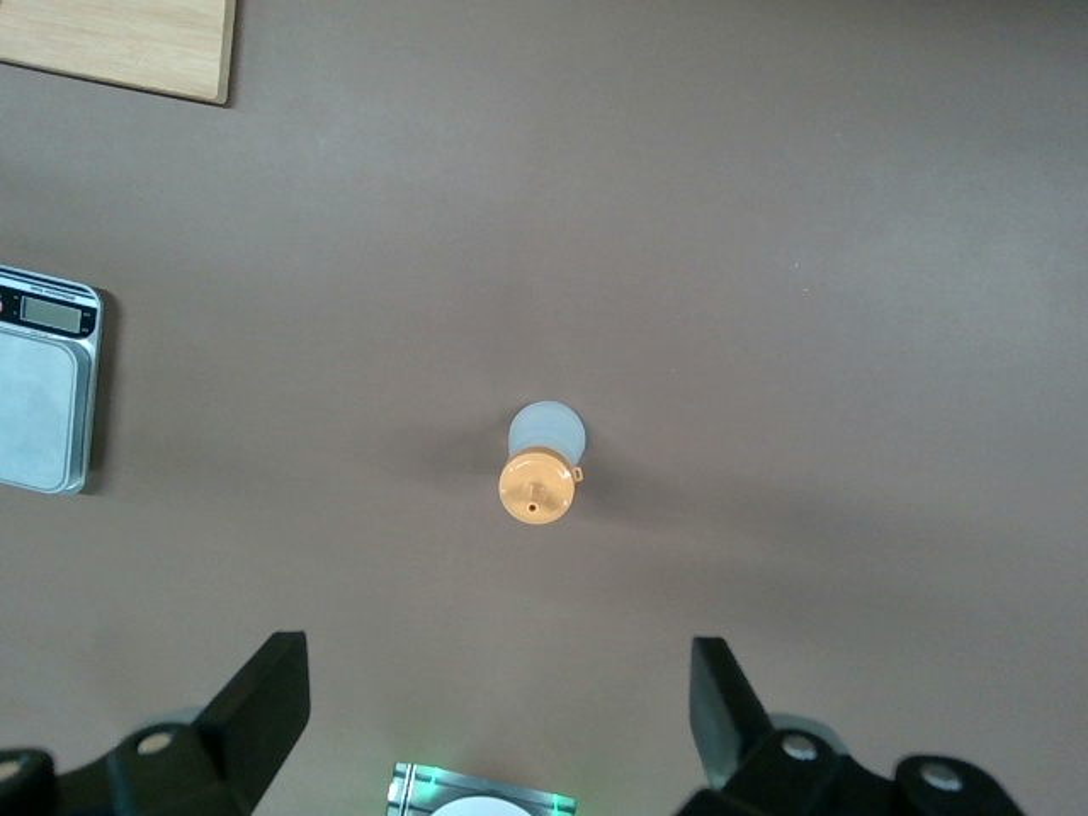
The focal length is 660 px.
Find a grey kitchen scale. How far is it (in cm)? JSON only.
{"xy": [51, 315], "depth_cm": 59.2}
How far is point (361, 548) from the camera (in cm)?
64.5
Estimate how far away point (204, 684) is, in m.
0.682
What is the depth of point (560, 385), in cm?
60.4
